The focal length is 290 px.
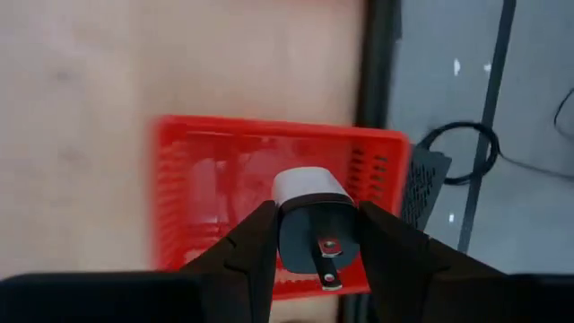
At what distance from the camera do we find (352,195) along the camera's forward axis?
0.714ft

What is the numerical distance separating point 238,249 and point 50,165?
171mm

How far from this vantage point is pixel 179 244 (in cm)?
19.9

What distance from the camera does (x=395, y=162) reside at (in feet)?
0.584

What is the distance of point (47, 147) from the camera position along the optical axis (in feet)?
0.563

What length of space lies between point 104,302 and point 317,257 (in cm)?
7.0

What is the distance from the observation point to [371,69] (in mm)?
201

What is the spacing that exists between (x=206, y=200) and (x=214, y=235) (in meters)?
0.028

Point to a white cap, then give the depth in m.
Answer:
[314,225], 0.096 m

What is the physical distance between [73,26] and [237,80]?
9.5 cm

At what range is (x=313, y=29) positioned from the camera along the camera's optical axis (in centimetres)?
19.8

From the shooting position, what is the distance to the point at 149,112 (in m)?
0.182

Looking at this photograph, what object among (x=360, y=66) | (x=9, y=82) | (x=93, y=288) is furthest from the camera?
(x=360, y=66)

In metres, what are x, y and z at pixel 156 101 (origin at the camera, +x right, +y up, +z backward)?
(-0.084, 0.039, -0.182)

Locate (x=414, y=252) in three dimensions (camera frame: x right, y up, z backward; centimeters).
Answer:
(2.9, -2.0, -6.7)

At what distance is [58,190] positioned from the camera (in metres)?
0.178

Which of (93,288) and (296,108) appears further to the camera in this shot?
(296,108)

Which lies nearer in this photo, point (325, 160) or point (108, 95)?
point (108, 95)
